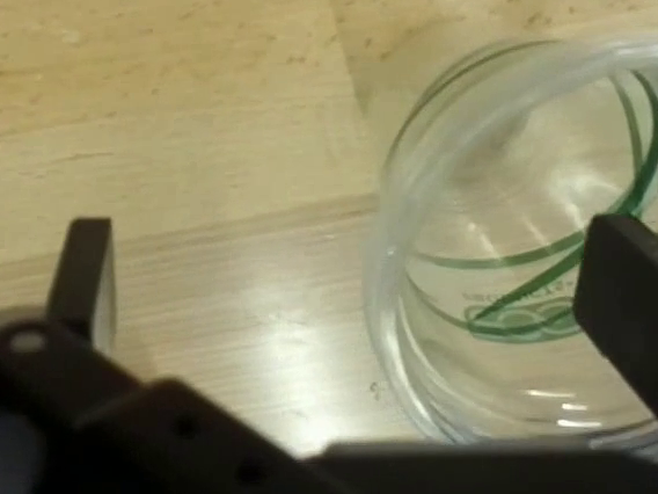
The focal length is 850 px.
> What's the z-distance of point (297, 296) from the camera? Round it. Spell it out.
eleven inches
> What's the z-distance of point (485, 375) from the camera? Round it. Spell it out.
eleven inches
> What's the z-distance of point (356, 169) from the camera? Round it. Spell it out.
eleven inches
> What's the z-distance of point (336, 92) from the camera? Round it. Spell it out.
ten inches
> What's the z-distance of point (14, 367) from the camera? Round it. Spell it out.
four inches
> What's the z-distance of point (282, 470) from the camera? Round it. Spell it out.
three inches
